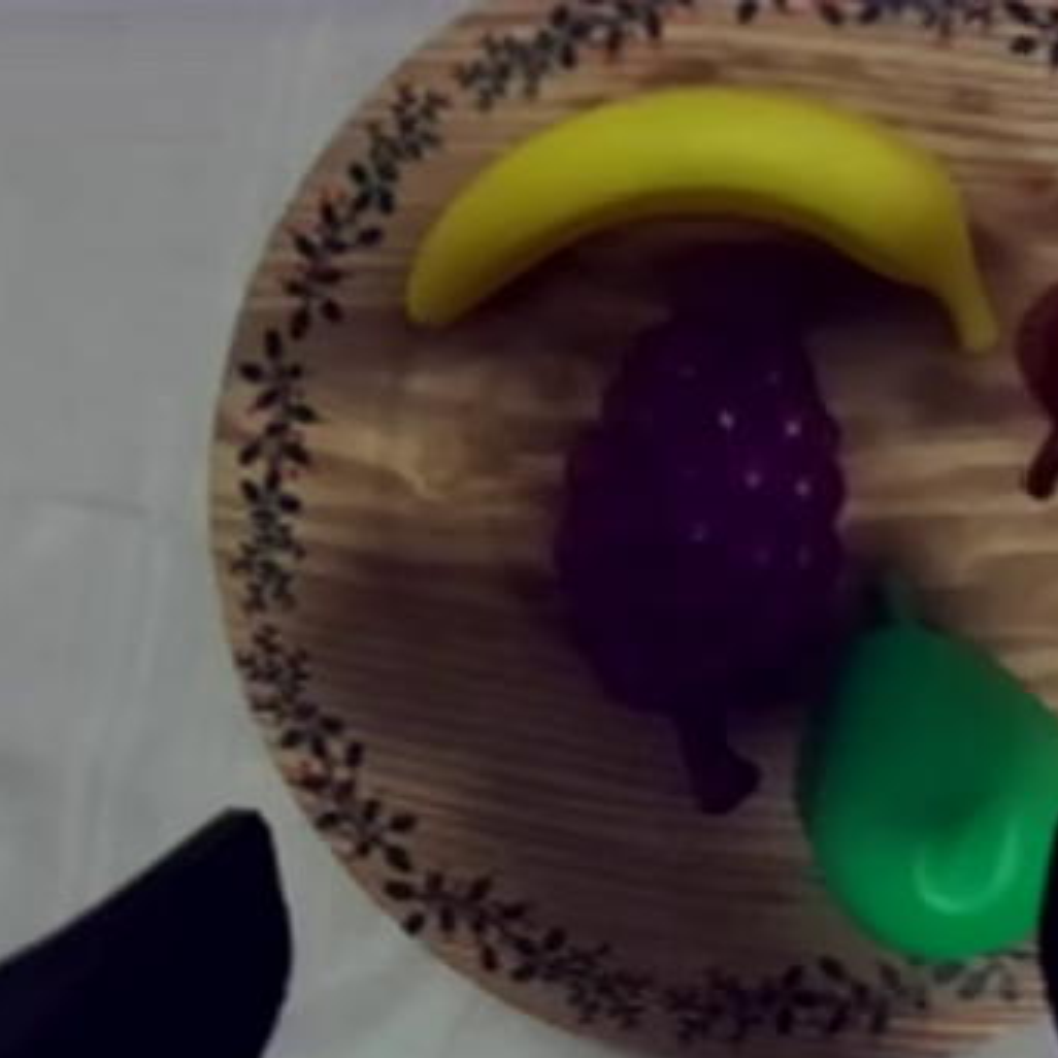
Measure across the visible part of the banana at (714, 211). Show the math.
Real size: about 12.1 cm
Opposite edges: (453, 200), (966, 223)
Size in the image = sqrt((966 - 453)^2 + (223 - 200)^2) = 514 px
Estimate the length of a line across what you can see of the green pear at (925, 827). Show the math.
Real size: about 6.6 cm
Opposite edges: (878, 938), (996, 663)
Size in the image = sqrt((996 - 878)^2 + (938 - 663)^2) = 299 px
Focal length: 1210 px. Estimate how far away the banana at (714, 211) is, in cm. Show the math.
Depth = focal length * real size / size in the image = 1210 * 12.1 / 514 = 28.5 cm
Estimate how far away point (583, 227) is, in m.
0.274
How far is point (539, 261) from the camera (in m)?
0.283
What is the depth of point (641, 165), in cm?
26.0
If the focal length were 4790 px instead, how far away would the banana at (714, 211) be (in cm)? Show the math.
Depth = focal length * real size / size in the image = 4790 * 12.1 / 514 = 112.8 cm
